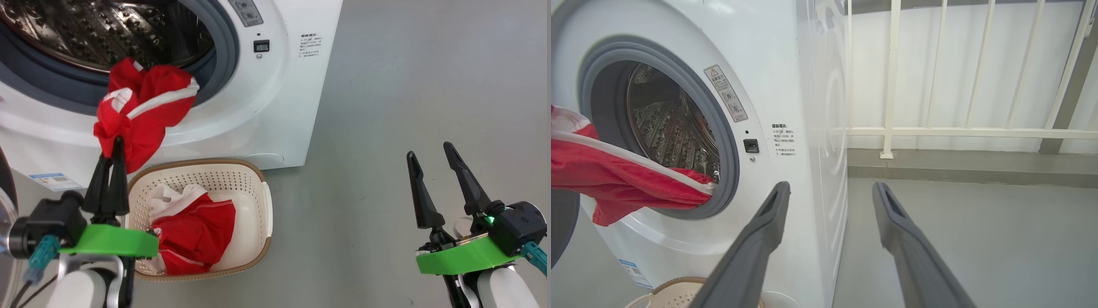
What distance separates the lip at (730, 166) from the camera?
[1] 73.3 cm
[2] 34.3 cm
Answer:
[2]
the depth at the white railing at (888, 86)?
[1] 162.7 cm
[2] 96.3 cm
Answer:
[2]
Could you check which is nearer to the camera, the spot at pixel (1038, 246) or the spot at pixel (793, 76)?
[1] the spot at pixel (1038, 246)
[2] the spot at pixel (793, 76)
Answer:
[2]
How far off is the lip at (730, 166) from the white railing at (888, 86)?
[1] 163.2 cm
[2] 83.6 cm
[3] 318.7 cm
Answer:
[2]
